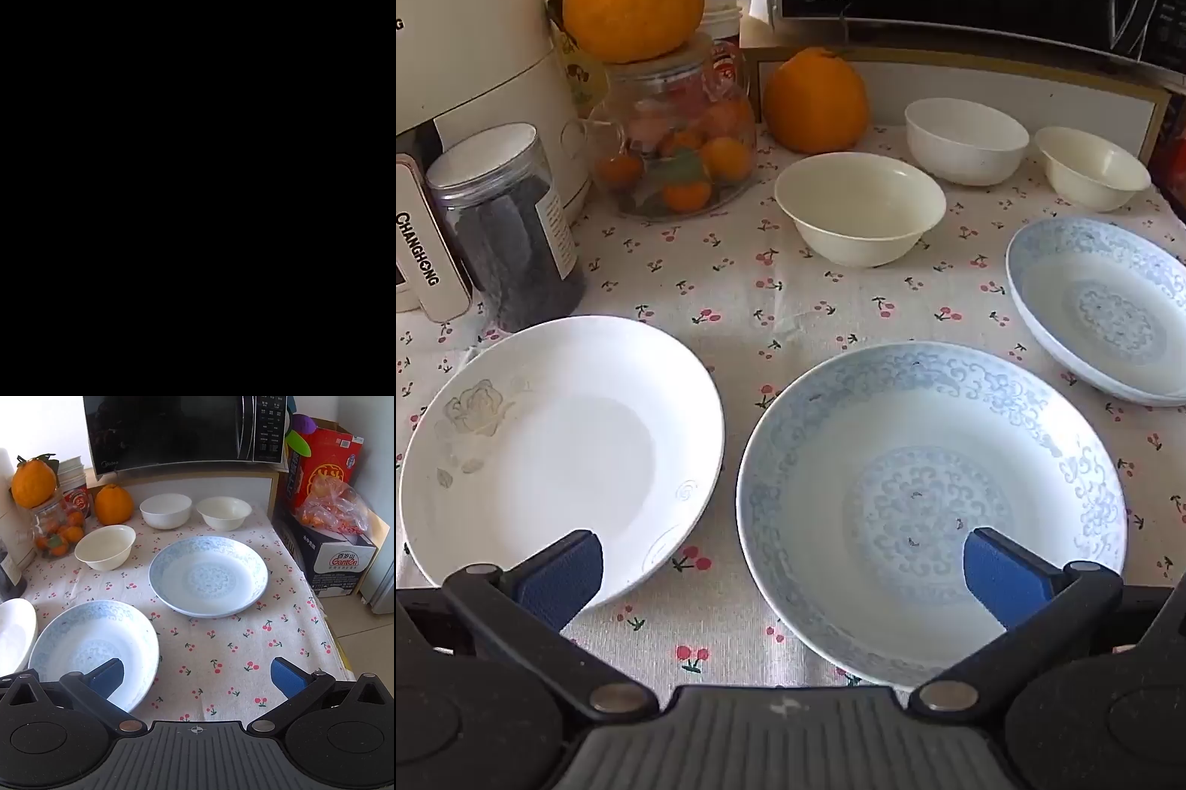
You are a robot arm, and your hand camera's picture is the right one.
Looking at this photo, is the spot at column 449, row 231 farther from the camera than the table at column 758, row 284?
no

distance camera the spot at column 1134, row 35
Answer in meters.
0.394 meters

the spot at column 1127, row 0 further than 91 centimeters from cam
no

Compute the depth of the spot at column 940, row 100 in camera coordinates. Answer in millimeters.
456 millimeters

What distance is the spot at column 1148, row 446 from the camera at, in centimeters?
27.9 centimeters

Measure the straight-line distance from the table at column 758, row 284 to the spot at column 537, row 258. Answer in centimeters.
14.1 centimeters

